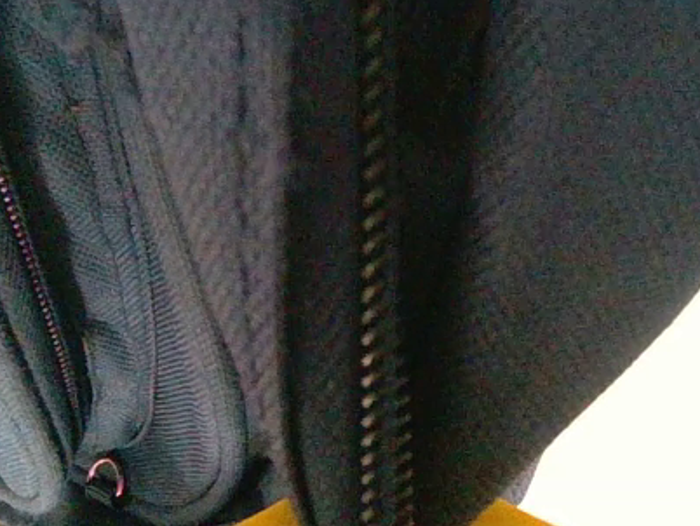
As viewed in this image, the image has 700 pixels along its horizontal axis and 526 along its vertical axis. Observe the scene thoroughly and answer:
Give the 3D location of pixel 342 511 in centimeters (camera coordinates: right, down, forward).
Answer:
(-0.1, 2.3, 6.4)

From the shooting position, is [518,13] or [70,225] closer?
[518,13]

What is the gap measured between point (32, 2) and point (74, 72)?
0.42 inches

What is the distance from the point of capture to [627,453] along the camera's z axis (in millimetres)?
169

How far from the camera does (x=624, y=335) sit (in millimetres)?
68

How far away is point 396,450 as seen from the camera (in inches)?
2.42

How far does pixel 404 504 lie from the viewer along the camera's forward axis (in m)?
0.064

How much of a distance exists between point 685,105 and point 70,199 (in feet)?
0.310

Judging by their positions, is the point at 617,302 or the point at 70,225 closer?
the point at 617,302

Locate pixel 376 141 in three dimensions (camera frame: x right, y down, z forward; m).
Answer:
(0.002, -0.010, 0.055)

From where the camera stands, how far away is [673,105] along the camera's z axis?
0.064m

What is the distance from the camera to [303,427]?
6.2 cm

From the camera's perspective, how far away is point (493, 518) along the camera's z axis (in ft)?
0.254

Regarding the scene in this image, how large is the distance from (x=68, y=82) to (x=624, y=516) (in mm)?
168

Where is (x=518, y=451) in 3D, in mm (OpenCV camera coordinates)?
(16, 18, 66)

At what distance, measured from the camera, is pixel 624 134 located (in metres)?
0.063

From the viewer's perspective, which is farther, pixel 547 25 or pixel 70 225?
pixel 70 225

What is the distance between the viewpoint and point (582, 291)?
0.215 ft

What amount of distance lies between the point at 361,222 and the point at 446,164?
0.038 ft

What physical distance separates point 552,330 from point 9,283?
99mm
